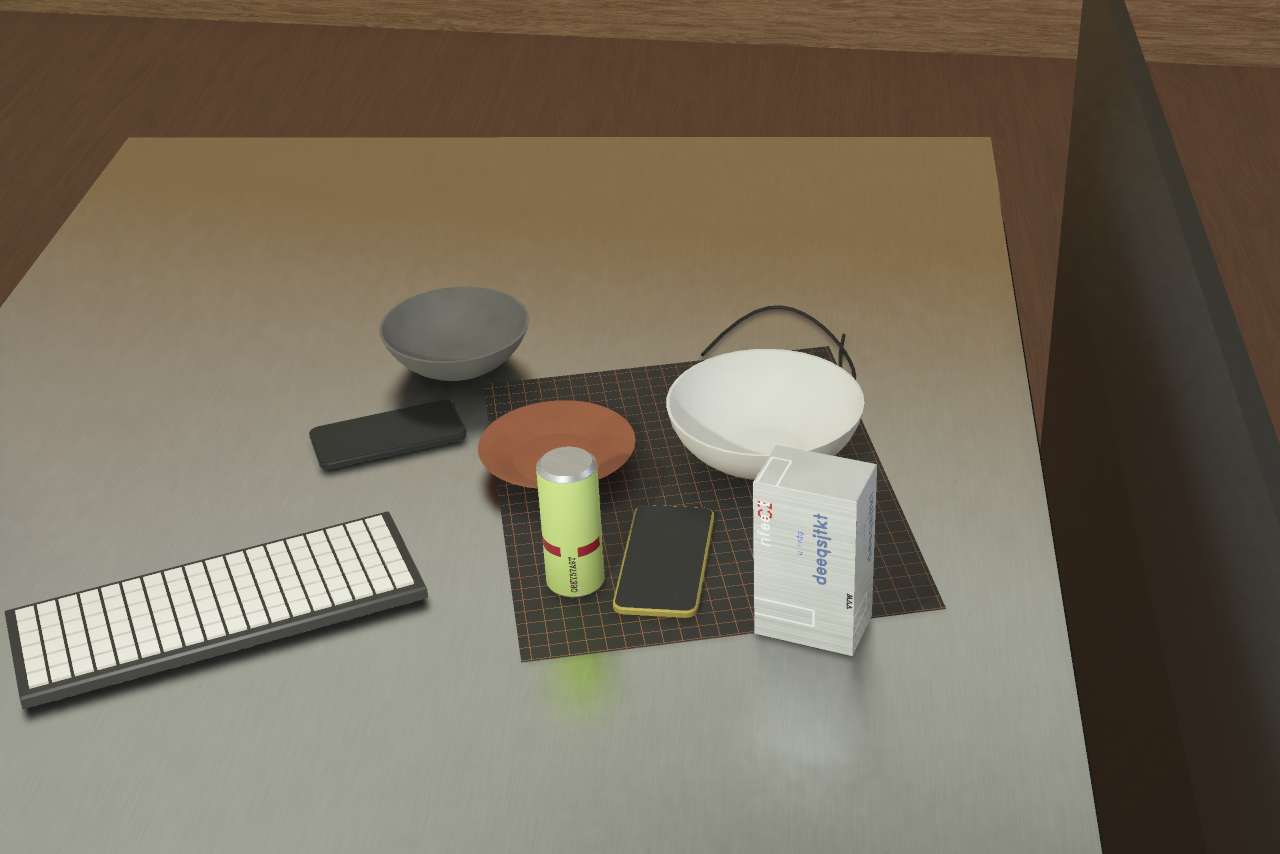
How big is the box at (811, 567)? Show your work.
Physical size ≈ 17.2 cm
Edge pixels: (809, 645), (816, 453)
Size in pixels = sqrt((816 - 809)^2 + (645 - 453)^2) = 192 px
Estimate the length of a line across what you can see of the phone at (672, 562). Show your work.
Physical size ≈ 7.7 cm
Edge pixels: (624, 554), (705, 568)
Size in pixels = sqrt((705 - 624)^2 + (568 - 554)^2) = 82 px
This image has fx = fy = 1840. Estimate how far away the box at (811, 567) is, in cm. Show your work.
Distance = focal length * physical size / size in pixels = 1840 * 17.2 / 192 = 164.8 cm
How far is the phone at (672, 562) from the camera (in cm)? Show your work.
Distance = focal length * physical size / size in pixels = 1840 * 7.7 / 82 = 172.8 cm
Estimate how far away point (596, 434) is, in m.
1.861
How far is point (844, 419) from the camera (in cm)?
182.5
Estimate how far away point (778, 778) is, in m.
1.459
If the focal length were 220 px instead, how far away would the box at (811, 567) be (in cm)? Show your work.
Distance = focal length * physical size / size in pixels = 220 * 17.2 / 192 = 19.7 cm
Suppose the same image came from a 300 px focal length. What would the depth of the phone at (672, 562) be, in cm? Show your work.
Distance = focal length * physical size / size in pixels = 300 * 7.7 / 82 = 28.2 cm
